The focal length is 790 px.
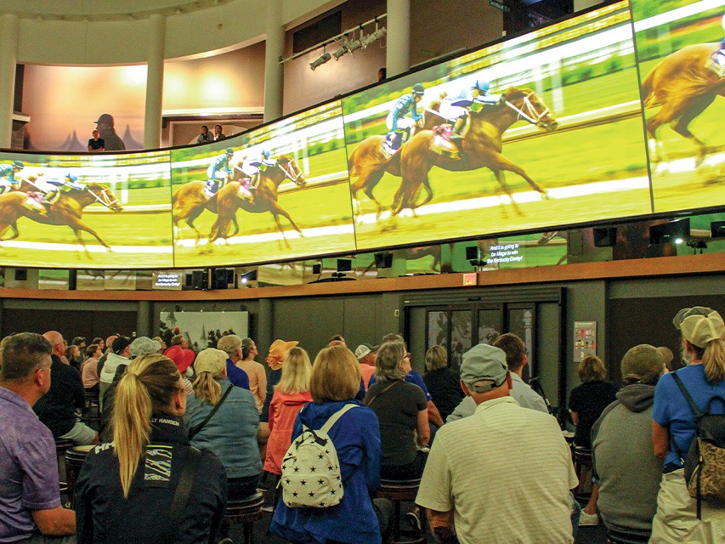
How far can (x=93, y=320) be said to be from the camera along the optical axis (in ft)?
54.0

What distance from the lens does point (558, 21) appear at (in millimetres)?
8494

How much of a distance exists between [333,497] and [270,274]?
35.7ft

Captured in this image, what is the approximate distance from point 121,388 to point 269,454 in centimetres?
297

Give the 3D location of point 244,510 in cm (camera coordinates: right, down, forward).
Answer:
(-68, 137, 454)

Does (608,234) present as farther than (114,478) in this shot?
Yes

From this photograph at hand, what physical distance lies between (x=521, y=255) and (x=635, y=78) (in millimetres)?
2456

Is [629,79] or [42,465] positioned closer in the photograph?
[42,465]

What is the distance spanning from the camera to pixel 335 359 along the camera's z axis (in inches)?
143

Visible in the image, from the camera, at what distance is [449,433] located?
2.73 meters

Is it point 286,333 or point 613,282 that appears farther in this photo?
point 286,333

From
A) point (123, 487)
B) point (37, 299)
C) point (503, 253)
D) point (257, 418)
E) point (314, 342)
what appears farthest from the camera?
point (37, 299)

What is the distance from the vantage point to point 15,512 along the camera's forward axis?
9.17ft

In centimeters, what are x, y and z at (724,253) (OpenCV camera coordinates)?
(330, -17, 742)

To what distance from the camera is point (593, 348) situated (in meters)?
8.65

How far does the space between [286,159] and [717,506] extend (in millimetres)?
10297

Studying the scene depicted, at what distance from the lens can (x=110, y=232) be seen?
15.8 metres

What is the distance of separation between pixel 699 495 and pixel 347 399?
151cm

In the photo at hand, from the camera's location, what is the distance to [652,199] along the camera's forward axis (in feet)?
26.0

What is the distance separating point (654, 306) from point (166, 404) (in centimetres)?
664

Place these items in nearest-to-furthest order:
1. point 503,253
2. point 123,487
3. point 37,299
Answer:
point 123,487 < point 503,253 < point 37,299

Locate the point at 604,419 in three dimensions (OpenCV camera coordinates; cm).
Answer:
(115, 70, 385)

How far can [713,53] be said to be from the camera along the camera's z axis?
7.25 meters
